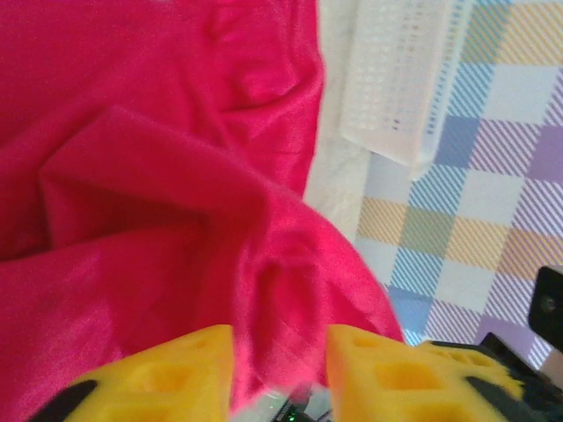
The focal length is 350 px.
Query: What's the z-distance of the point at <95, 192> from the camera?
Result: 5.4 in
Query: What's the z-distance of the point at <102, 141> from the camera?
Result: 5.3 in
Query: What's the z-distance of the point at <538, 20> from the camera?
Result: 21.0 in
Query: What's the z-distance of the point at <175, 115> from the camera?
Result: 7.4 in
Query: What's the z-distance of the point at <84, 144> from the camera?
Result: 5.3 in
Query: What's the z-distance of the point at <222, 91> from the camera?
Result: 8.7 in
